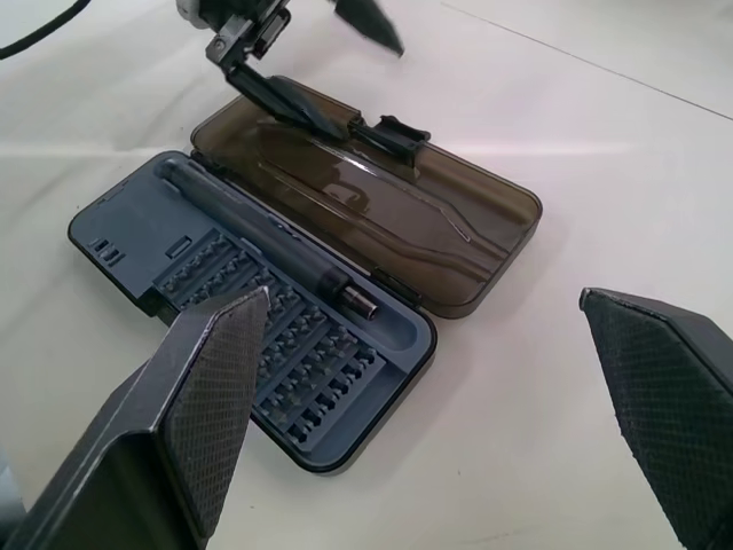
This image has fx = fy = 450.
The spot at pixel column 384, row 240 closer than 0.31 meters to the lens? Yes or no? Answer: yes
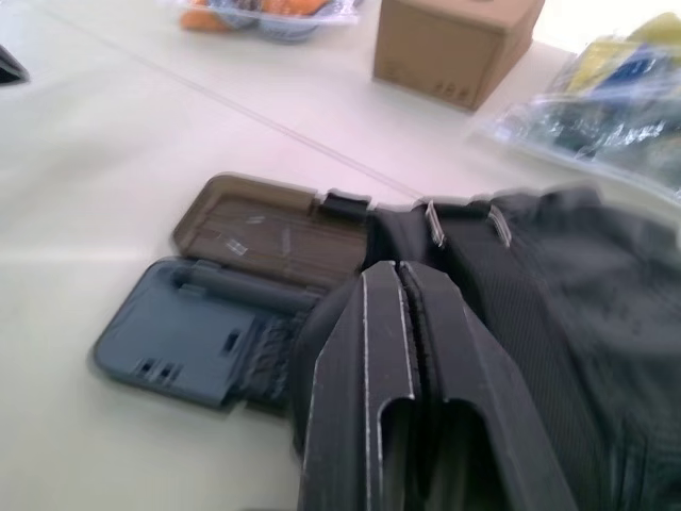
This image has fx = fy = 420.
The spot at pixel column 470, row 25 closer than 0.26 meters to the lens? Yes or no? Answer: no
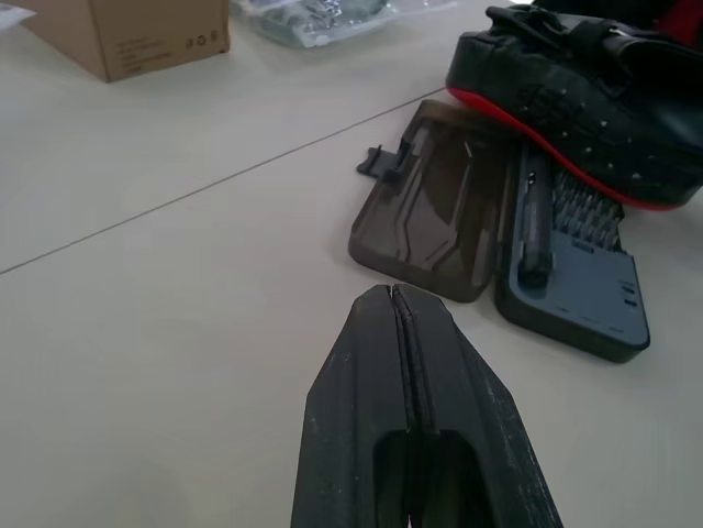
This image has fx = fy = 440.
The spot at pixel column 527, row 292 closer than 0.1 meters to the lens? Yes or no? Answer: no
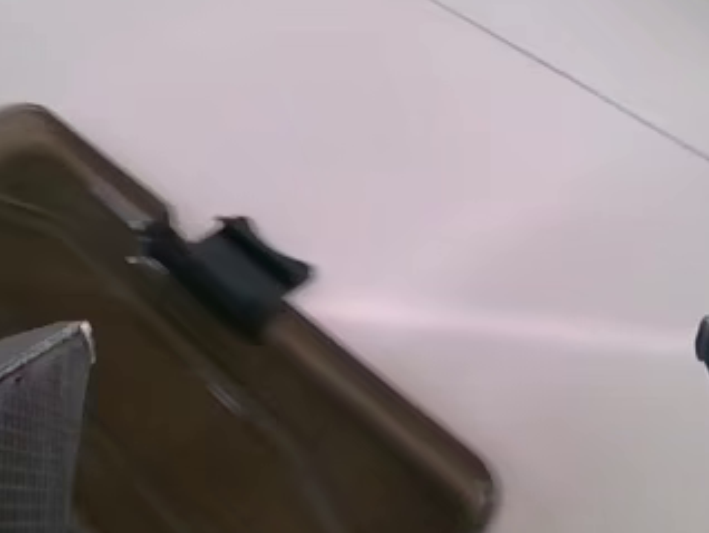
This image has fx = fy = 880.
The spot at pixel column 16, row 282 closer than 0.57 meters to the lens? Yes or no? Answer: yes
